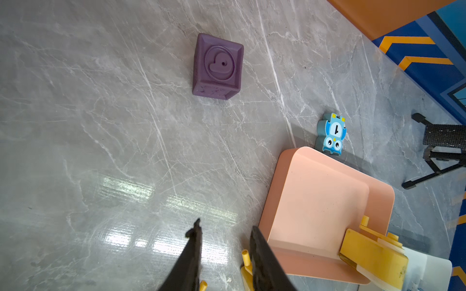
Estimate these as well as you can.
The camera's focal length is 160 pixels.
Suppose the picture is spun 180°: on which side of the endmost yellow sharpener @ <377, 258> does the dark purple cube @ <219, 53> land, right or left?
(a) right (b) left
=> a
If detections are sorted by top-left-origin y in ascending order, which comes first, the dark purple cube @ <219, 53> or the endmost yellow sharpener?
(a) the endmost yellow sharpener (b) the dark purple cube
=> b
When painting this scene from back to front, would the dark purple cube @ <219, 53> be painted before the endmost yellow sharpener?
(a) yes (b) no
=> b
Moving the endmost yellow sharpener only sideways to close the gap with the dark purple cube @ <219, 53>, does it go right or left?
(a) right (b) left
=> b
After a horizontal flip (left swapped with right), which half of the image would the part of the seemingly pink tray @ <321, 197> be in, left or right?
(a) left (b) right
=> a
